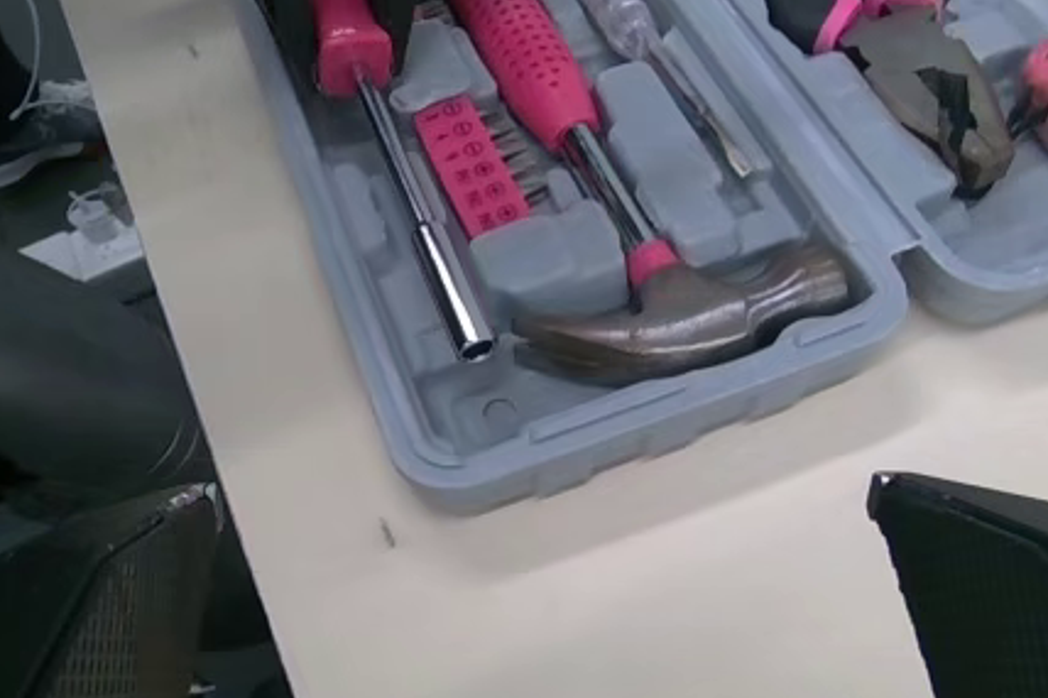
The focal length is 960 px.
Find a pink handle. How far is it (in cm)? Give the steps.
Pixel: (525, 50)
Edge pixels: (475, 40), (539, 3)
Size in the image = √((539 - 475)² + (40 - 3)²) = 74 px
True size ≈ 2.1 cm
Depth = focal length × true size / size in the image = 960 × 2.1 / 74 = 27.2 cm
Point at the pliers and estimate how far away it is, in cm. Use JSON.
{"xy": [926, 74], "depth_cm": 24.1}
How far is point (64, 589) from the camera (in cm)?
7.2
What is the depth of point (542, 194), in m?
0.243
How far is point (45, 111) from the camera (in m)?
1.264
